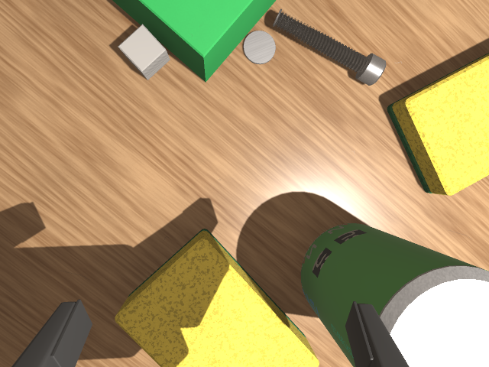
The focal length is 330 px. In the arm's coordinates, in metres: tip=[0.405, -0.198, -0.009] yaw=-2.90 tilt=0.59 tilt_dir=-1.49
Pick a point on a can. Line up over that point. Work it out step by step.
Can: pixel (403, 293)
Where the gripper would land: (215, 255)
Gap right in the picture ≈ 0.073 m
Gap up in the picture ≈ 0.003 m
Picture right, in the arm's axes = (cos(yaw), sin(yaw)) = (cos(-2.90), sin(-2.90)) = (-0.971, -0.239)
Picture up, in the arm's axes = (-sin(yaw), cos(yaw)) = (0.239, -0.971)
Move = gap right × picture right + gap up × picture up = 0.073 × (-0.971, -0.239) + 0.003 × (0.239, -0.971) = (-0.070, -0.020) m
New position = tip + move = (0.405, -0.198) + (-0.070, -0.020) = (0.335, -0.218) m
Distance to move = √((-0.070)² + (-0.020)²) = 0.073 m
Lined up before the move (within 0.02 m)? 0.073 ≥ 0.02, so no
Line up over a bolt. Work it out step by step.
Bolt: pixel (334, 49)
Where the gripper would land: (215, 255)
Gap right in the picture ≈ 0.079 m
Gap up in the picture ≈ 0.131 m
Picture right, in the arm's axes = (cos(yaw), sin(yaw)) = (cos(-2.90), sin(-2.90)) = (-0.971, -0.239)
Picture up, in the arm's axes = (-sin(yaw), cos(yaw)) = (0.239, -0.971)
Move = gap right × picture right + gap up × picture up = 0.079 × (-0.971, -0.239) + 0.131 × (0.239, -0.971) = (-0.045, -0.146) m
New position = tip + move = (0.405, -0.198) + (-0.045, -0.146) = (0.360, -0.344) m
Distance to move = √((-0.045)² + (-0.146)²) = 0.153 m
Lined up before the move (within 0.02 m)? 0.153 ≥ 0.02, so no
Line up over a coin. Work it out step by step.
Coin: pixel (259, 47)
Where the gripper would land: (215, 255)
Gap right in the picture ≈ 0.030 m
Gap up in the picture ≈ 0.135 m
Picture right, in the arm's axes = (cos(yaw), sin(yaw)) = (cos(-2.90), sin(-2.90)) = (-0.971, -0.239)
Picture up, in the arm's axes = (-sin(yaw), cos(yaw)) = (0.239, -0.971)
Move = gap right × picture right + gap up × picture up = 0.030 × (-0.971, -0.239) + 0.135 × (0.239, -0.971) = (0.003, -0.138) m
New position = tip + move = (0.405, -0.198) + (0.003, -0.138) = (0.408, -0.336) m
Distance to move = √(0.003² + (-0.138)²) = 0.138 m
Lined up before the move (within 0.02 m)? 0.138 ≥ 0.02, so no
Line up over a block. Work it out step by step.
Block: pixel (144, 52)
Where the gripper would land: (215, 255)
Gap right in the picture ≈ -0.043 m
Gap up in the picture ≈ 0.123 m
Picture right, in the arm's axes = (cos(yaw), sin(yaw)) = (cos(-2.90), sin(-2.90)) = (-0.971, -0.239)
Picture up, in the arm's axes = (-sin(yaw), cos(yaw)) = (0.239, -0.971)
Move = gap right × picture right + gap up × picture up = -0.043 × (-0.971, -0.239) + 0.123 × (0.239, -0.971) = (0.071, -0.109) m
New position = tip + move = (0.405, -0.198) + (0.071, -0.109) = (0.476, -0.307) m
Distance to move = √(0.071² + (-0.109)²) = 0.130 m
Lined up before the move (within 0.02 m)? 0.130 ≥ 0.02, so no
